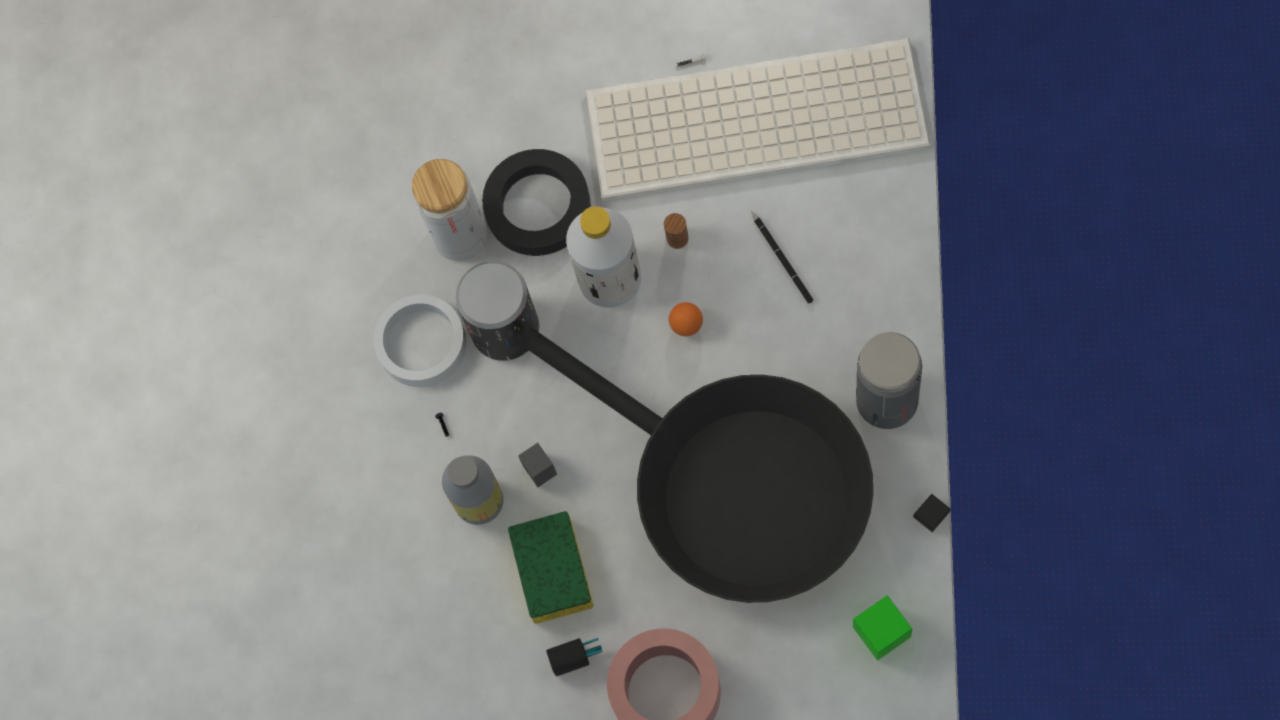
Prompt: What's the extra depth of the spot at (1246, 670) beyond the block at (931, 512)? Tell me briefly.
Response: Roughly 0.81 metres farther from the camera.

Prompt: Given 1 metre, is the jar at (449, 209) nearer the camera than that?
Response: No

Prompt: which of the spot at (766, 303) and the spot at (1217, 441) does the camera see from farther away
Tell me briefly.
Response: That would be the spot at (1217, 441).

